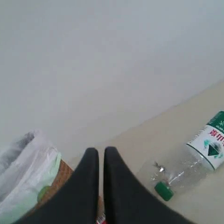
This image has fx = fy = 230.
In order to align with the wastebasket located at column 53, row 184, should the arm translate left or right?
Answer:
left
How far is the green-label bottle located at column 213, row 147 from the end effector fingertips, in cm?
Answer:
About 34.6 centimetres straight-line.
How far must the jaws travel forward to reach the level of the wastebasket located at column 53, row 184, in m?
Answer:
Close to 0.272 metres.
